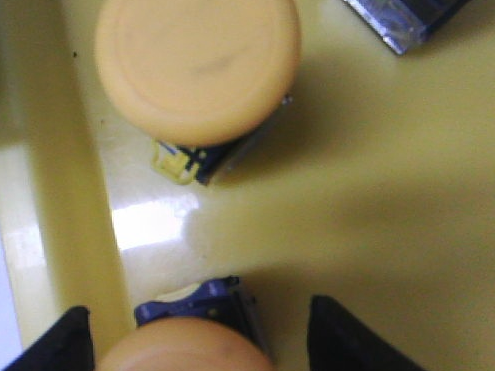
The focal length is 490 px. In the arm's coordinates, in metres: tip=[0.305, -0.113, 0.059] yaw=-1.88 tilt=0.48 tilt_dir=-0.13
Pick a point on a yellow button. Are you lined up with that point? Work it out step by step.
Yellow button: pixel (197, 52)
Going straight down, the gripper lands at: (208, 340)
Offset right in the image ~ 0.003 m
Offset up in the image ~ 0.057 m
Image right, in the arm's axes = (cos(yaw), sin(yaw)) = (cos(-1.88), sin(-1.88)) = (-0.304, -0.953)
Image up, in the arm's axes = (-sin(yaw), cos(yaw)) = (0.953, -0.304)
Move = offset right * image right + offset up * image up = 0.003 * (-0.304, -0.953) + 0.057 * (0.953, -0.304) = (0.053, -0.020) m
New position = tip + move = (0.305, -0.113) + (0.053, -0.020) = (0.358, -0.133) m
Distance to move = sqrt(0.053**2 + (-0.020)**2) = 0.057 m
Lined up (within 0.02 m)? 0.057 >= 0.02, so no
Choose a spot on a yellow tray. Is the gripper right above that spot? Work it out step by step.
Yellow tray: pixel (375, 201)
Going straight down, the gripper lands at: (208, 340)
Offset right in the image ~ 0.051 m
Offset up in the image ~ 0.036 m
Image right, in the arm's axes = (cos(yaw), sin(yaw)) = (cos(-1.88), sin(-1.88)) = (-0.304, -0.953)
Image up, in the arm's axes = (-sin(yaw), cos(yaw)) = (0.953, -0.304)
Move = offset right * image right + offset up * image up = 0.051 * (-0.304, -0.953) + 0.036 * (0.953, -0.304) = (0.019, -0.060) m
New position = tip + move = (0.305, -0.113) + (0.019, -0.060) = (0.324, -0.173) m
Distance to move = sqrt(0.019**2 + (-0.060)**2) = 0.063 m
Lined up (within 0.02 m)? 0.063 >= 0.02, so no
